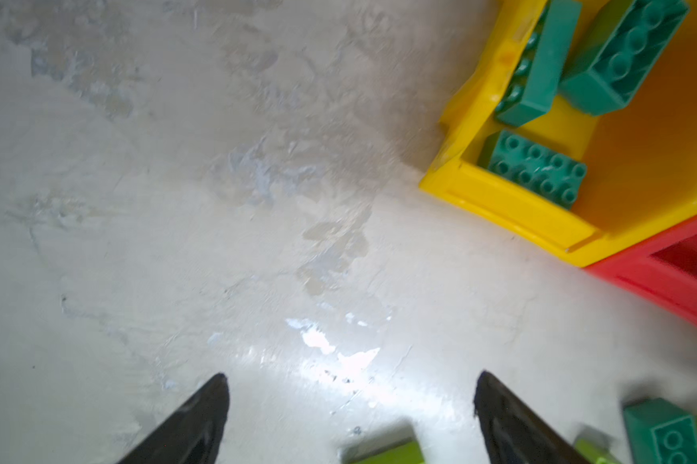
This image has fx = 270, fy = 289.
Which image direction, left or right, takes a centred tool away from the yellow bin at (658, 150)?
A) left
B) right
A
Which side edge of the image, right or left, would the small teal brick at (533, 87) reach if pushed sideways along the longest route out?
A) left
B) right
A
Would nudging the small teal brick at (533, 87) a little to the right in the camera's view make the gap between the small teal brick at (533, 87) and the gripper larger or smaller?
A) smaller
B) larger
B
